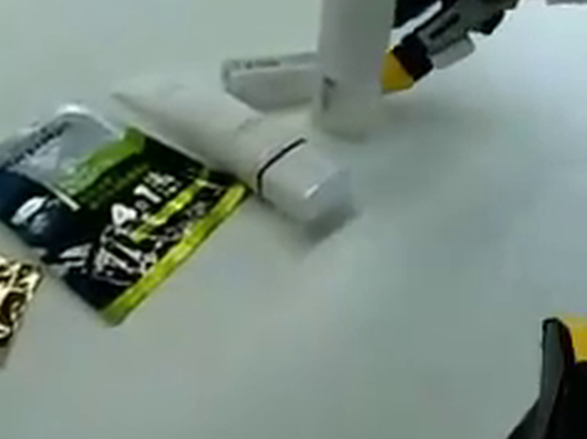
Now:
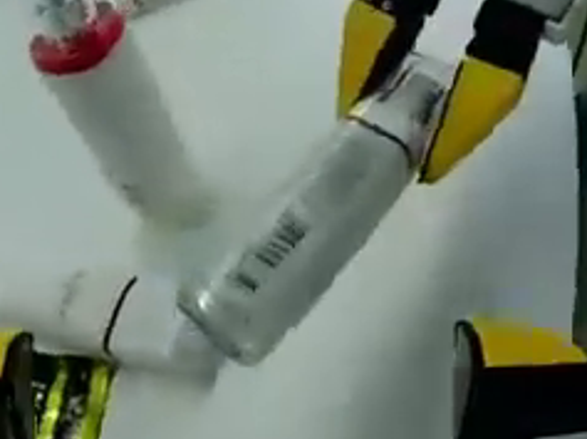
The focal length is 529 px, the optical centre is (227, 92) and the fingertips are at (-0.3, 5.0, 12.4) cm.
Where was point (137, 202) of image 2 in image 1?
[324, 95]
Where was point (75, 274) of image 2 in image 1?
[256, 116]
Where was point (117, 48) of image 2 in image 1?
out of view
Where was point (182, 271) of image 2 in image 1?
[329, 161]
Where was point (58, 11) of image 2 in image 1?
out of view
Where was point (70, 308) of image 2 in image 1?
[243, 134]
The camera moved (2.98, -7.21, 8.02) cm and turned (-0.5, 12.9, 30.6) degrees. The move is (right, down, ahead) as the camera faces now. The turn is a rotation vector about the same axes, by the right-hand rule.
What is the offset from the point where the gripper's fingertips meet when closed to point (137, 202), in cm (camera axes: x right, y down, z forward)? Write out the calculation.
Same point in image 1: (324, 95)
Lens distortion: small
Without the rotation = (324, 95) rotated by (0.5, -12.9, -30.6) degrees = (196, 72)
Disparity in y = 72 - 202 = -130 px
Pixels from centre = 72 - 92 = -20 px
Depth = (focal length · move down - pixels from centre · move ahead) / disparity = (529 · (-7.21) - (-20) · 8.02) / (-130) = (-3814.09 - (-160.4)) / (-130) = -3653.69 / (-130) = 28.1 cm
Right of the camera ≈ -4.9 cm
Down from the camera ≈ 6.0 cm
From the fingertips = (right, down, depth) - fingertips = (-4.9, 6.0, 28.1) - (-0.3, 5.0, 12.4) = (-4.6, 1.0, 15.7) cm
If I closed now, would that point be between the fingertips? no
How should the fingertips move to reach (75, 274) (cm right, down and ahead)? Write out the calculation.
Same point in image 1: (256, 116)
Lens distortion: too large to triangulate
Depth by eye ≈ 25.3 cm
Right of the camera ≈ -7.8 cm
Down from the camera ≈ 9.4 cm
From the fingertips = (right, down, depth) - fingertips = (-7.8, 9.4, 25.3) - (-0.3, 5.0, 12.4) = (-7.5, 4.4, 12.9) cm
If I closed now, would that point be between the fingertips? no
